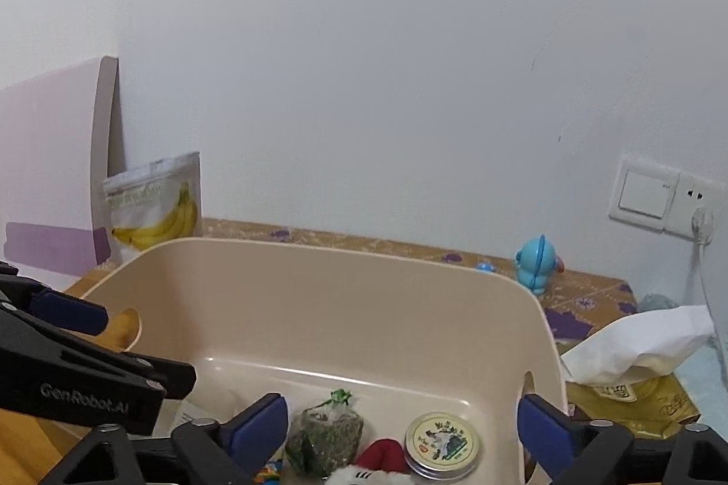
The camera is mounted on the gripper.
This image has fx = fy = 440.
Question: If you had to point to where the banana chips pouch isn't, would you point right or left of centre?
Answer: Right

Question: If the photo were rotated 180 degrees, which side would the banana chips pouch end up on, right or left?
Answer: Right

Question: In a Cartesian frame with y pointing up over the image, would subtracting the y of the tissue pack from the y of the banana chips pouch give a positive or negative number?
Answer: Positive

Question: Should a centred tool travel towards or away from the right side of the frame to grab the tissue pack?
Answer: Towards

